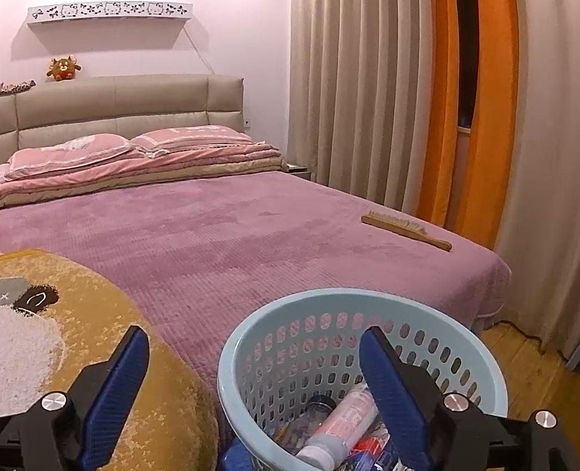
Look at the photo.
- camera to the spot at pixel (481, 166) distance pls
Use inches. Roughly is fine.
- 61in.
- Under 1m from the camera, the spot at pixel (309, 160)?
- No.
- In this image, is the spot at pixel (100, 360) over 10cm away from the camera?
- Yes.
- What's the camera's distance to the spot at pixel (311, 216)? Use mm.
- 1235mm.
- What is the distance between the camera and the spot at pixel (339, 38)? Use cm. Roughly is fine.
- 210cm.
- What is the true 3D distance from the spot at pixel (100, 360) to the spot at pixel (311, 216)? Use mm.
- 1047mm.
